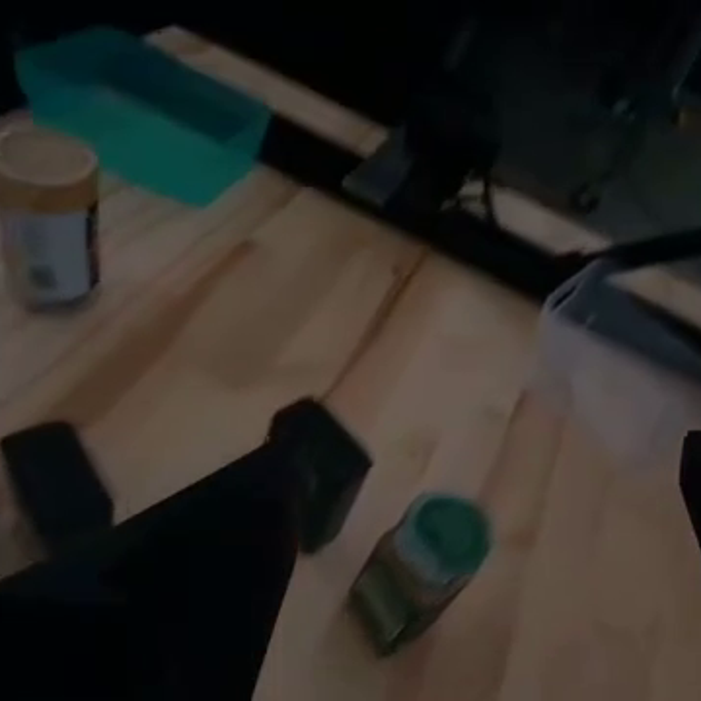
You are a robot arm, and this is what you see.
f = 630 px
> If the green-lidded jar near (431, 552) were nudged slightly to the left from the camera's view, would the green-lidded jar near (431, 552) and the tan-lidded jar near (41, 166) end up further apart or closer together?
Closer together
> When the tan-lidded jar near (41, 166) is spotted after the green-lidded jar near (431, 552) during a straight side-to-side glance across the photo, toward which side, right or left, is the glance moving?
Left
